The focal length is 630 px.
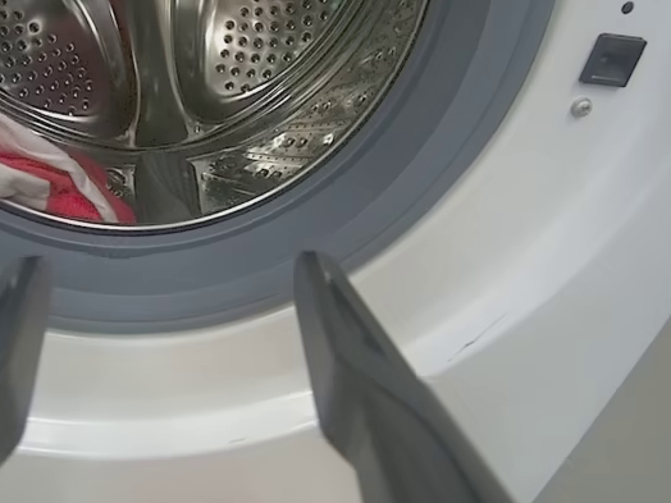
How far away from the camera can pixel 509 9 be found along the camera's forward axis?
10.40 inches

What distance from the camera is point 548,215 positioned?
0.345 meters

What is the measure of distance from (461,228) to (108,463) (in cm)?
24.5

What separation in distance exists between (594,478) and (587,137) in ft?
1.773

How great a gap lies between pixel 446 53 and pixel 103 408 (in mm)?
271

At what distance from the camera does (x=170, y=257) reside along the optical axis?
1.133 feet

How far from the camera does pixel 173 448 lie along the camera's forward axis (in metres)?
0.377

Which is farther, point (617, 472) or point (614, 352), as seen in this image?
point (617, 472)

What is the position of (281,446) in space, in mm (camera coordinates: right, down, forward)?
(-34, 118, 398)

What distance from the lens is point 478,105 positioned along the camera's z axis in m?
0.292

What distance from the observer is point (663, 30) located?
293mm

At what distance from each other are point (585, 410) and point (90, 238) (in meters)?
0.320

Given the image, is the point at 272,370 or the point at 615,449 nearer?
the point at 272,370

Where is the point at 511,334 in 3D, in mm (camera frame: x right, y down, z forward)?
(90, 43, 374)

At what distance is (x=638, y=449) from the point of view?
80.4 cm

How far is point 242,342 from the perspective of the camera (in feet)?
1.184

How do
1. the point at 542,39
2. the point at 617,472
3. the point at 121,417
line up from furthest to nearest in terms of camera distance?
the point at 617,472 → the point at 121,417 → the point at 542,39

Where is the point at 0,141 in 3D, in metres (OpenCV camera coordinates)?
(-0.196, -0.063, 0.334)

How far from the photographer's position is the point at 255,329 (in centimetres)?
35.7

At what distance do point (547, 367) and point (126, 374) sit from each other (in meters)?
0.239

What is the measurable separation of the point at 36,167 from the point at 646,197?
1.055 ft

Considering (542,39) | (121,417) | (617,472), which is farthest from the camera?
(617,472)

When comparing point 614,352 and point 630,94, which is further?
point 614,352
